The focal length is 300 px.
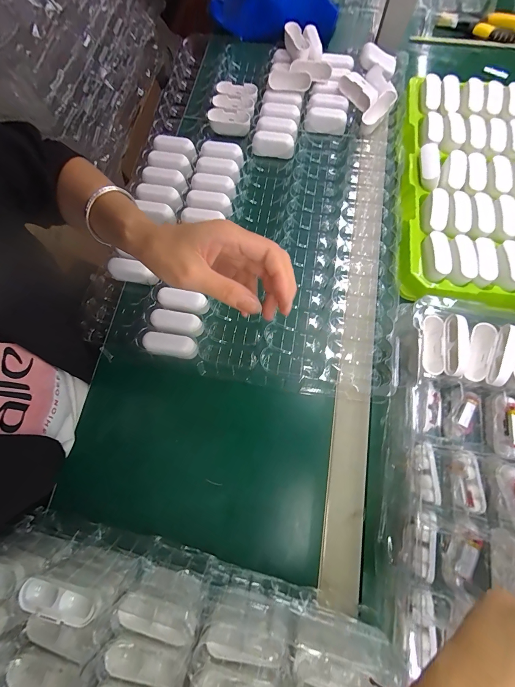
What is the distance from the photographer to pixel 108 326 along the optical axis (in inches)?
15.20

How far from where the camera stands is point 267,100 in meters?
0.471

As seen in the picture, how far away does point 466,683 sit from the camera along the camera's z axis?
17.0cm

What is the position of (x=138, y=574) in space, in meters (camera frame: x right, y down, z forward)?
(-0.104, 0.203, 0.261)

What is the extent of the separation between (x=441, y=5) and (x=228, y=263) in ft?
2.485

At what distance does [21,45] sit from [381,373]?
2.834 feet

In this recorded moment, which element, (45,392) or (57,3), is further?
(57,3)

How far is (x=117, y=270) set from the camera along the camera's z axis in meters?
0.390

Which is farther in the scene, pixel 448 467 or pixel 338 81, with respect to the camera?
pixel 338 81

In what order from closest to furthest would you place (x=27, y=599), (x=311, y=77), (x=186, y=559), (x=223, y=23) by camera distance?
(x=27, y=599)
(x=186, y=559)
(x=311, y=77)
(x=223, y=23)

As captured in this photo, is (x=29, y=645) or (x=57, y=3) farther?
(x=57, y=3)

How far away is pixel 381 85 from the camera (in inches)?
18.24

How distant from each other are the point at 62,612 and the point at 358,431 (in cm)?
31.5

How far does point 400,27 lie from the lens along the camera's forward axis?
0.633m

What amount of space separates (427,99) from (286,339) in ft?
1.470

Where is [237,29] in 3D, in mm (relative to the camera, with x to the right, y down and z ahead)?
(-35, -555, 525)

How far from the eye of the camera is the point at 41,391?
258 millimetres

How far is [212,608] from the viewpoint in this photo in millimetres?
256

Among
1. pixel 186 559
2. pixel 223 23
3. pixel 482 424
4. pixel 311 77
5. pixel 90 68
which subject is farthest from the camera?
pixel 90 68

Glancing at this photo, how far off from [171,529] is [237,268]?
0.280 meters

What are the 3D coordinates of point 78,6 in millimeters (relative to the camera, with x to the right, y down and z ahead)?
(-394, -743, 655)

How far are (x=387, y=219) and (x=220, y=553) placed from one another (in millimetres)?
472

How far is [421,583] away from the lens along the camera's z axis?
0.290 meters
